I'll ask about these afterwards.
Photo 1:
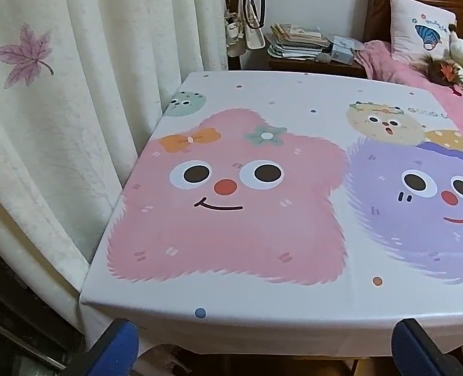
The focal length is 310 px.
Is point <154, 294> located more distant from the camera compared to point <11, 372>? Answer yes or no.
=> No
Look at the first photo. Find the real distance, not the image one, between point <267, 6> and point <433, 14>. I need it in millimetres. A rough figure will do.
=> About 849 millimeters, straight-line.
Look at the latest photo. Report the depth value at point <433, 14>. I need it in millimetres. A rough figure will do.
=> Around 1136 millimeters.
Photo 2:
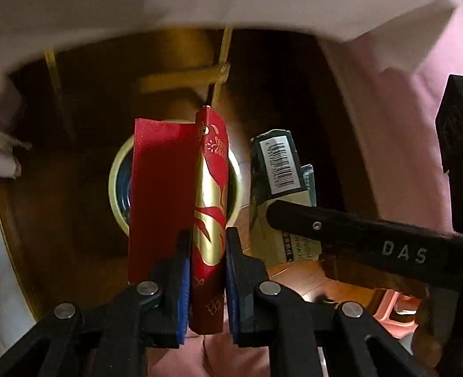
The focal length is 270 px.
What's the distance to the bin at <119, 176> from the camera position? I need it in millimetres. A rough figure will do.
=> Maybe 439 millimeters.
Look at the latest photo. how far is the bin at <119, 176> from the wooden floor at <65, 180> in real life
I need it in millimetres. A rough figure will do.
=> Just about 266 millimeters.
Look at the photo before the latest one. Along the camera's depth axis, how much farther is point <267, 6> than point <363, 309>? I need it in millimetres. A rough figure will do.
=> Just about 1131 millimeters.
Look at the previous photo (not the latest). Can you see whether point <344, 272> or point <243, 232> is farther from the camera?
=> That would be point <243, 232>.
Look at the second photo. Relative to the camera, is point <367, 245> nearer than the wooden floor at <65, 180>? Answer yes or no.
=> Yes
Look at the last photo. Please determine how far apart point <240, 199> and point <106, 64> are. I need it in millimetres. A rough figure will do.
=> The distance is about 534 millimeters.
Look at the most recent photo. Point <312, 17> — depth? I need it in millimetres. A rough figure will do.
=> Its depth is about 231 millimeters.
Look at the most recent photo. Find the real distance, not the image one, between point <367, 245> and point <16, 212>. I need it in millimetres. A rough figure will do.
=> It comes to 740 millimeters.
